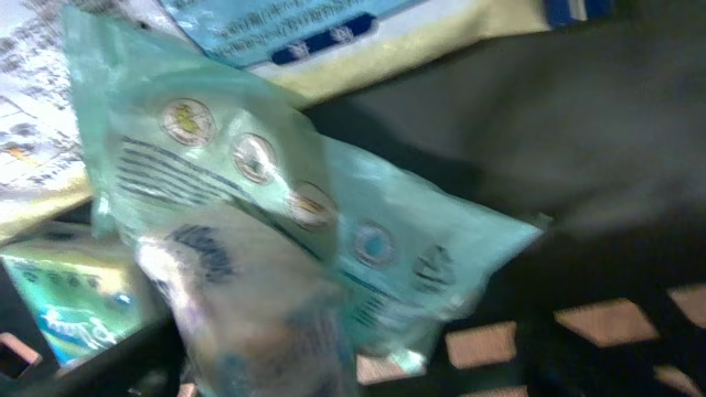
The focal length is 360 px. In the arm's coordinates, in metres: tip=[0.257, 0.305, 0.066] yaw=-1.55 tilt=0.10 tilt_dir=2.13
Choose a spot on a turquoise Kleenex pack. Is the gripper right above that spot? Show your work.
Turquoise Kleenex pack: pixel (196, 136)
Spot straight below the gripper: (350, 326)
Offset right in the image ≈ -0.041 m
Offset up in the image ≈ 0.046 m
Image right, in the arm's axes = (cos(yaw), sin(yaw)) = (cos(-1.55), sin(-1.55)) = (0.021, -1.000)
Image up, in the arm's axes = (-sin(yaw), cos(yaw)) = (1.000, 0.021)
Move = offset right × image right + offset up × image up = -0.041 × (0.021, -1.000) + 0.046 × (1.000, 0.021) = (0.045, 0.042) m
Target = tip + move = (0.257, 0.305) + (0.045, 0.042) = (0.302, 0.347) m
Length of the move = √(0.045² + 0.042²) = 0.062 m
Lined up (within 0.02 m)? 0.062 ≥ 0.02, so no
